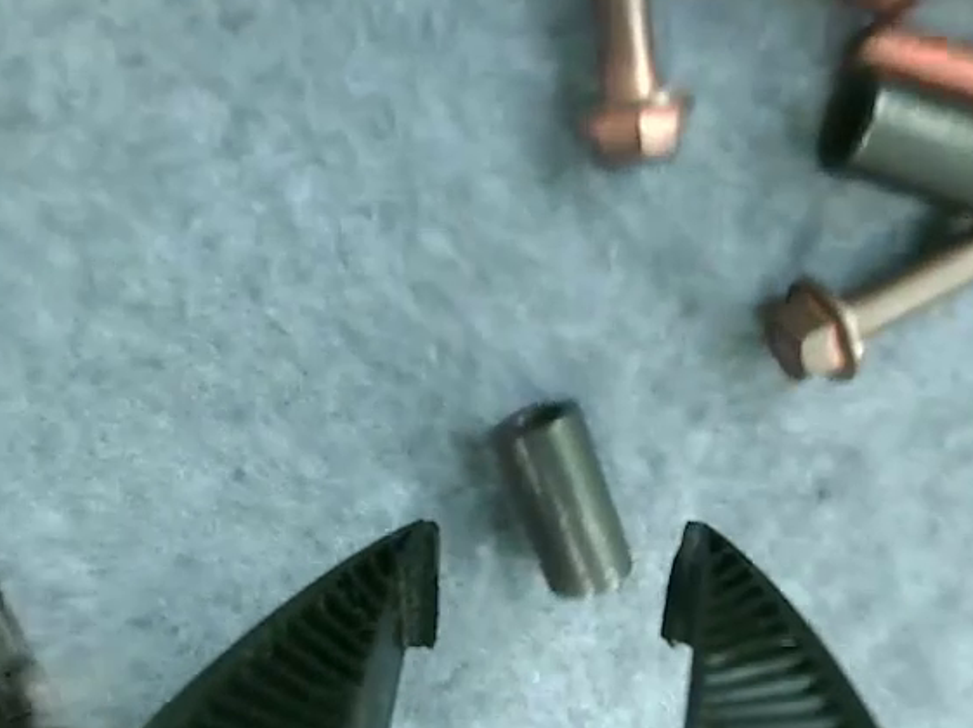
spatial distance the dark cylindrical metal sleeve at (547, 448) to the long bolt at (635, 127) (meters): 0.06
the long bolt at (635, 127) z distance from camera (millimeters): 127
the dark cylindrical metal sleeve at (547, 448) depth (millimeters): 141
